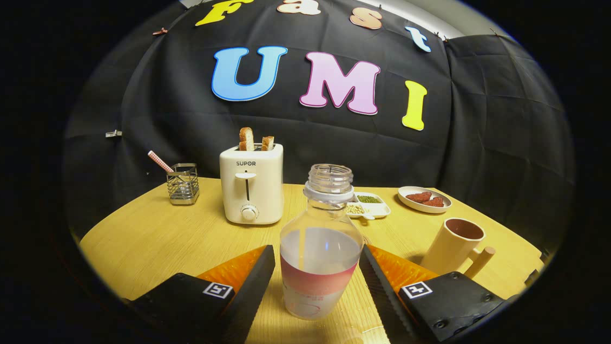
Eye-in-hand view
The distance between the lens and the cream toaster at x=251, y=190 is 309 mm.
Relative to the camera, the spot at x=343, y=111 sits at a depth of 672 mm.
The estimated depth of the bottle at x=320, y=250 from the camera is 103 mm.
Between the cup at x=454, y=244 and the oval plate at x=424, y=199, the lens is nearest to the cup.
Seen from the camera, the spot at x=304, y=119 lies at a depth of 652 mm.
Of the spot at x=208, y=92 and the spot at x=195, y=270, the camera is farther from the spot at x=208, y=92.
